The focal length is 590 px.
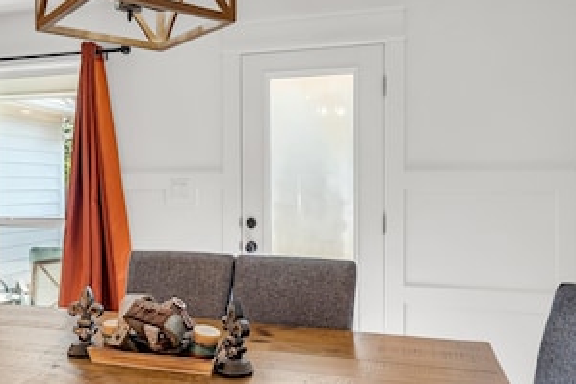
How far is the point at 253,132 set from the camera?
3426mm

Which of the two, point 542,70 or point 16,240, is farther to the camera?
point 16,240

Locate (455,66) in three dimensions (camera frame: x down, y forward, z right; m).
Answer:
(-0.64, 3.21, 0.85)

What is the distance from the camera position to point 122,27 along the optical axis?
3577mm

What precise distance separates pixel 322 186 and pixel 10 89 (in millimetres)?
2341

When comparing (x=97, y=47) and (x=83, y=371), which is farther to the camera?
(x=97, y=47)

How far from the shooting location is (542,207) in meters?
3.09

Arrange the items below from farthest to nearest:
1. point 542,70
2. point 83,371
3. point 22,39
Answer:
1. point 22,39
2. point 542,70
3. point 83,371

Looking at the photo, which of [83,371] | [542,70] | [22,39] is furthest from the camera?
[22,39]

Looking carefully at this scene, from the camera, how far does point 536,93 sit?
312cm

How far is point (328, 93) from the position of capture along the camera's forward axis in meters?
3.36

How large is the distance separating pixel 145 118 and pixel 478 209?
197 cm

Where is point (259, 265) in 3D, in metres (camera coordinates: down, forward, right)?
(0.28, 2.22, -0.12)

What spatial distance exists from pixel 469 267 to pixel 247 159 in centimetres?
133

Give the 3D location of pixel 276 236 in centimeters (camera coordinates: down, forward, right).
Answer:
(26, 340, -8)

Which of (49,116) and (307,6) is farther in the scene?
(49,116)

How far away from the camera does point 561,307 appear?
5.58ft

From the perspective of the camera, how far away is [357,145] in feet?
10.8

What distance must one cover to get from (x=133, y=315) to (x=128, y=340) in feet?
0.24

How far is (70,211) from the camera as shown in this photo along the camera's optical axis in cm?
355

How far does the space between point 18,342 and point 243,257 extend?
86 centimetres

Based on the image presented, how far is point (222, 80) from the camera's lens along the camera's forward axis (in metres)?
3.48

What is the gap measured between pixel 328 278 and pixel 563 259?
1.50m
